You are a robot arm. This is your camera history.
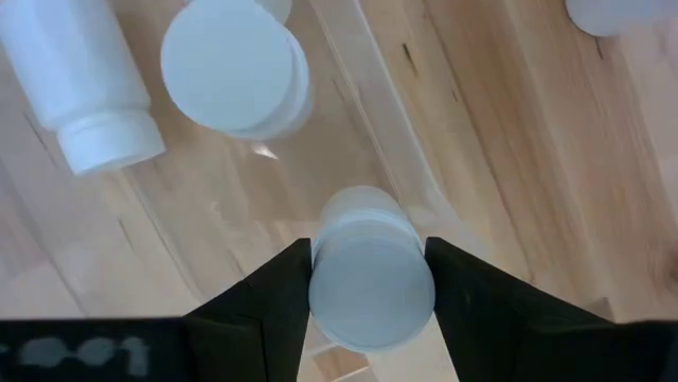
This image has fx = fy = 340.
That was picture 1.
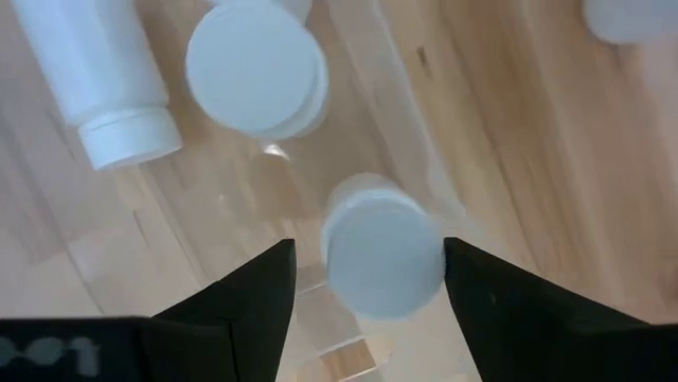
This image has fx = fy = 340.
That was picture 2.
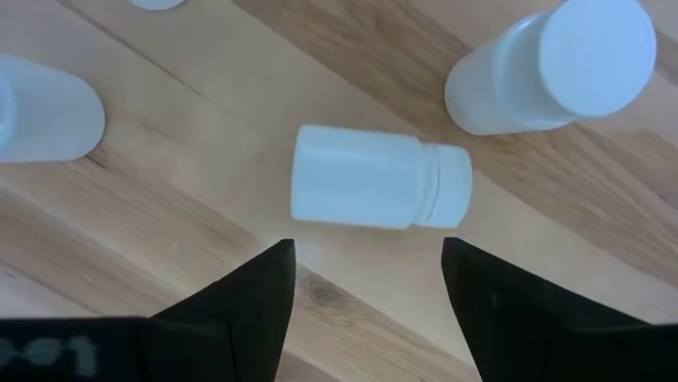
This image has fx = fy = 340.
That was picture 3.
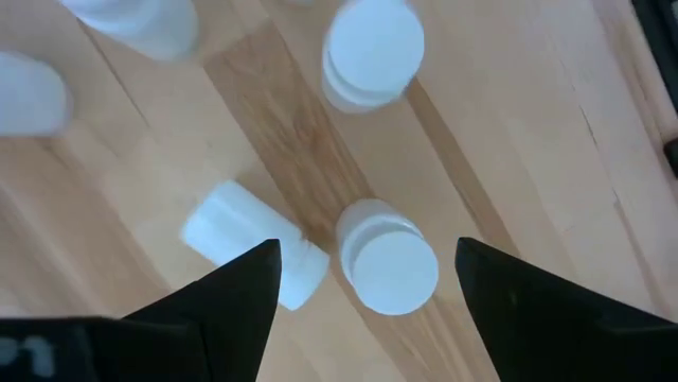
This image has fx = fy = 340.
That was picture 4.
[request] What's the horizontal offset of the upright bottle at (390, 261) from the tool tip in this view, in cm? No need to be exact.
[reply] Right: 1 cm
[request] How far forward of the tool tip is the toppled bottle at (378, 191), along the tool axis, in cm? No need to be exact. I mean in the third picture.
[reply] Around 3 cm
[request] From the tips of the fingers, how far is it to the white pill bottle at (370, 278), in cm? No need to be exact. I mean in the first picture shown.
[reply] Around 2 cm
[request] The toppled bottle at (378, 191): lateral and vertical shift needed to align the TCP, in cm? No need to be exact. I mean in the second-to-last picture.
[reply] Right: 0 cm / up: 1 cm
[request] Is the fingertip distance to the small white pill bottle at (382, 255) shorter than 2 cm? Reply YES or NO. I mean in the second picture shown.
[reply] YES
